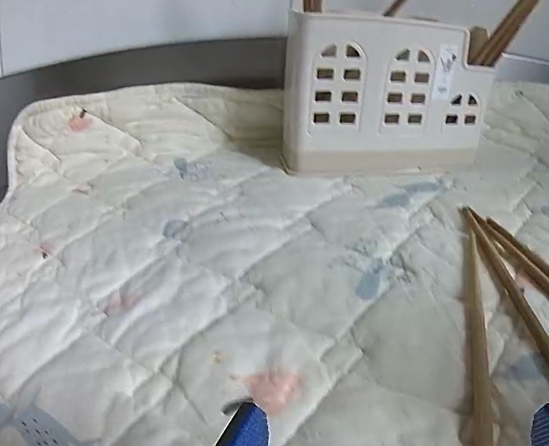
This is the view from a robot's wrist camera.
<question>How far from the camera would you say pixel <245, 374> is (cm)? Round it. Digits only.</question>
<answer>20</answer>
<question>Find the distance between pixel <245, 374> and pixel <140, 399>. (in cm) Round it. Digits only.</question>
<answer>5</answer>
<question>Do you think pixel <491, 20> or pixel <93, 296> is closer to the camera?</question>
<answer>pixel <93, 296></answer>
